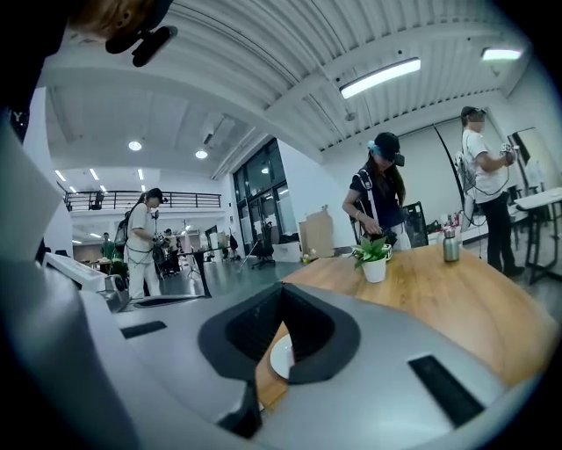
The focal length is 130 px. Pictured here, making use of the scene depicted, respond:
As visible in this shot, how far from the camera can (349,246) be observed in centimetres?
297.3

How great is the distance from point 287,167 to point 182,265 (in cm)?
559.7

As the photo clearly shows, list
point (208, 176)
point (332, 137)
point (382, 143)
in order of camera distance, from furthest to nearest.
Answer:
point (208, 176), point (332, 137), point (382, 143)

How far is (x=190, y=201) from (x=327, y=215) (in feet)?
20.549

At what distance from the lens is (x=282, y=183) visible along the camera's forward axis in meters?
4.597

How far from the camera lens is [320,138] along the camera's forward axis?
104.22 inches

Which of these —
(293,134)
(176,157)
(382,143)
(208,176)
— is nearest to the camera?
(382,143)

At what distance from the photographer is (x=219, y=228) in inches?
253.34

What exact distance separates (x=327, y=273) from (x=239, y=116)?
2073 millimetres

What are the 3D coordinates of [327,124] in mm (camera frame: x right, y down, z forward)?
(864, -1911, 2215)

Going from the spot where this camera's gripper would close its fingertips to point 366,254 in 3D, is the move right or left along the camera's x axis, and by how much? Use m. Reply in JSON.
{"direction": "right", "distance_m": 0.342}

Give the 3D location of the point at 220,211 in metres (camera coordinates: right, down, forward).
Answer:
(-3.240, -0.515, 6.522)

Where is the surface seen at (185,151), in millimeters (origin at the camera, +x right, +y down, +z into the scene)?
(-4351, -3110, 4752)

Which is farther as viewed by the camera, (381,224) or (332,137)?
(332,137)

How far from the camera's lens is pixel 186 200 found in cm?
559.7

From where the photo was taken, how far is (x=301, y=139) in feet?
7.905

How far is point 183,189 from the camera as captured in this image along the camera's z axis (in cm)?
557.0

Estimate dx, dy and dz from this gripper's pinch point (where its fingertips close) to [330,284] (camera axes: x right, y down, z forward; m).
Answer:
(0.234, 0.250, 0.477)

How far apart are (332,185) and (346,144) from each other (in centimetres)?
107.0

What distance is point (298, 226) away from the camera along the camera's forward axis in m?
3.838

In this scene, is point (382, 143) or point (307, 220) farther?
point (307, 220)

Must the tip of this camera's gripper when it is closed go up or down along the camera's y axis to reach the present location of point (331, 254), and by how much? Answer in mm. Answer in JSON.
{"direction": "down", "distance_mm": 773}

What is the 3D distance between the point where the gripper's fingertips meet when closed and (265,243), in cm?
373.3

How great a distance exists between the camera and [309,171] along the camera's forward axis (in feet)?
11.580

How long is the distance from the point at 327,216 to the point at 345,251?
967 mm

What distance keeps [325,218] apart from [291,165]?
190.4 centimetres

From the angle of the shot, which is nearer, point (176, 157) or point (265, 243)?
point (265, 243)
